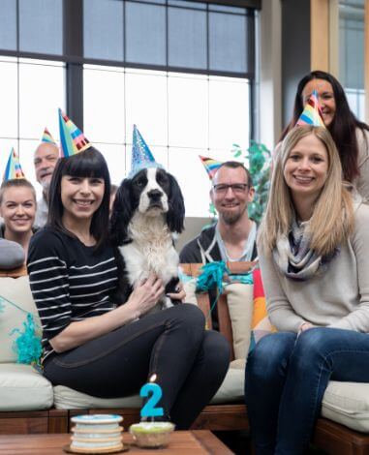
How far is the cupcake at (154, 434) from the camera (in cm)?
157.1
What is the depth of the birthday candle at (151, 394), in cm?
174.5
